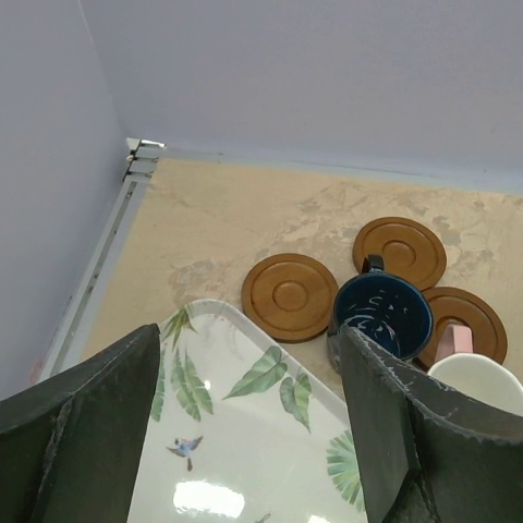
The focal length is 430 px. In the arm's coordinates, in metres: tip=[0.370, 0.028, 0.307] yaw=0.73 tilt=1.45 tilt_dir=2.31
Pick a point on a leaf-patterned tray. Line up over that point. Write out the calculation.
Leaf-patterned tray: at (248, 444)
Where the gripper would land: (262, 471)
Offset right in the picture ≈ -0.012 m
Offset up in the picture ≈ 0.024 m
Picture right, in the arm's axes = (cos(yaw), sin(yaw)) = (cos(0.73), sin(0.73)) = (0.745, 0.667)
Picture up, in the arm's axes = (-sin(yaw), cos(yaw)) = (-0.667, 0.745)
Move = offset right · picture right + offset up · picture up = -0.012 · (0.745, 0.667) + 0.024 · (-0.667, 0.745) = (-0.025, 0.010) m
New position = tip + move = (0.370, 0.028) + (-0.025, 0.010) = (0.345, 0.038) m
Length of the move = √((-0.025)² + 0.010²) = 0.027 m
Lined up already (within 0.02 m)? 0.027 ≥ 0.02, so no
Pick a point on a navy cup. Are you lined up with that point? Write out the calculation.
Navy cup: at (377, 302)
Where the gripper would land: (262, 471)
Offset right in the picture ≈ 0.113 m
Offset up in the picture ≈ 0.146 m
Picture right, in the arm's axes = (cos(yaw), sin(yaw)) = (cos(0.73), sin(0.73)) = (0.745, 0.667)
Picture up, in the arm's axes = (-sin(yaw), cos(yaw)) = (-0.667, 0.745)
Move = offset right · picture right + offset up · picture up = 0.113 · (0.745, 0.667) + 0.146 · (-0.667, 0.745) = (-0.013, 0.184) m
New position = tip + move = (0.370, 0.028) + (-0.013, 0.184) = (0.357, 0.212) m
Length of the move = √((-0.013)² + 0.184²) = 0.184 m
Lined up (within 0.02 m)? 0.184 ≥ 0.02, so no
